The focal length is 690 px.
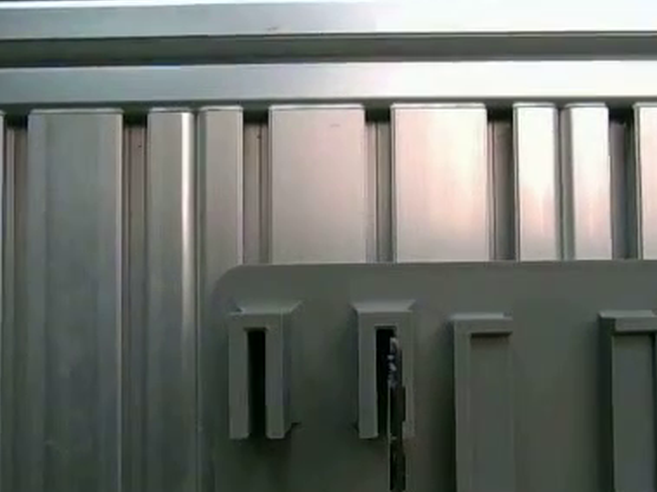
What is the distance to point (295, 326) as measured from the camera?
21.1 cm

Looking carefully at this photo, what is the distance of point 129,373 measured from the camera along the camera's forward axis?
8.59 inches

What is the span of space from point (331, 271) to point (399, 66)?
0.069 metres

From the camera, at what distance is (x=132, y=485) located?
216 mm

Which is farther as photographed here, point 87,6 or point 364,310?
point 87,6

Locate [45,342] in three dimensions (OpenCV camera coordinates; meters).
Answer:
(-0.090, 0.031, 0.220)

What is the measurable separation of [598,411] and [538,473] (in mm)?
27

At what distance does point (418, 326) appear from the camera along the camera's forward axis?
0.688 ft

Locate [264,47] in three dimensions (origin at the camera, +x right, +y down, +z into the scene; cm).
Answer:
(-2.1, -6.5, 22.8)

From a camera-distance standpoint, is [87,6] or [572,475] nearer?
[572,475]

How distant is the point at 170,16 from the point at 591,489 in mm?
200

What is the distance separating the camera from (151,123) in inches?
8.83

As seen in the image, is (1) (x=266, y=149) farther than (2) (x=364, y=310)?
Yes

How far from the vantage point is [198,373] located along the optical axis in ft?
0.711

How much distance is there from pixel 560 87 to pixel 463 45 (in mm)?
34

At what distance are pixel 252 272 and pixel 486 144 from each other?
8.5 centimetres

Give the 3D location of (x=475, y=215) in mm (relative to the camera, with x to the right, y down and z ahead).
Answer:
(47, -10, 219)

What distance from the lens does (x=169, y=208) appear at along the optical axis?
0.222 meters

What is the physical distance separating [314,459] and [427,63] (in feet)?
0.428

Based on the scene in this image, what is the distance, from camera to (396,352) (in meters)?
0.176

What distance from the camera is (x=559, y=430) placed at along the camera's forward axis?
20.7 cm
